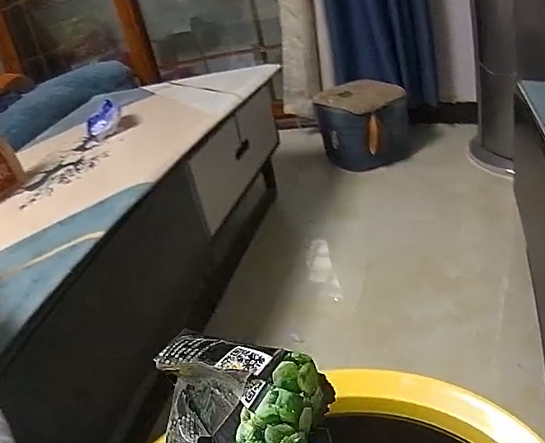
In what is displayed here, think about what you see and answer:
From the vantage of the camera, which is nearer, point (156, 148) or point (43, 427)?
point (43, 427)

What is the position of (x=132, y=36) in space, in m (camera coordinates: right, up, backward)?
(-0.660, 0.935, -2.317)

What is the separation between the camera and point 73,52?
8.274ft

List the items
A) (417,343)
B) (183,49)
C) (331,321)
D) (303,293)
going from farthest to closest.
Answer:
(183,49)
(303,293)
(331,321)
(417,343)

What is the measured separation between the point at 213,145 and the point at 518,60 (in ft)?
3.201

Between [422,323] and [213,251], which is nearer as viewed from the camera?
[422,323]

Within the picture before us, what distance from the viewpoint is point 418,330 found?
1031 mm

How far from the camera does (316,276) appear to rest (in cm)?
125.8

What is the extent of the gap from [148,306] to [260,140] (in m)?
0.724

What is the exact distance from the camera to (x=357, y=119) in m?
1.630

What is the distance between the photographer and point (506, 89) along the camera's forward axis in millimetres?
1466

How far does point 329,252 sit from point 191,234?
1.384ft

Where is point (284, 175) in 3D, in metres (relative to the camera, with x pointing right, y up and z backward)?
(0.044, 0.165, -1.806)

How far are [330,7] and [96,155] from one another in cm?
110.0

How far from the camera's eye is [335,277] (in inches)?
48.94

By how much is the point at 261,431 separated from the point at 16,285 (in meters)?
0.686

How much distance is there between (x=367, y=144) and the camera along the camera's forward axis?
1.671 meters

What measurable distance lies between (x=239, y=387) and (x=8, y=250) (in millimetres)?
809

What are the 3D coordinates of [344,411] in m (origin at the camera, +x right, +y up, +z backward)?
(0.045, -0.115, -0.292)

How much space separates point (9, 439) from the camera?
0.286 metres

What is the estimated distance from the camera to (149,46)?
2.408 meters

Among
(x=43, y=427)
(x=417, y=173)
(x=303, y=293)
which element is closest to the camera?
(x=43, y=427)

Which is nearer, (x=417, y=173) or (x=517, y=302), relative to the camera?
(x=517, y=302)
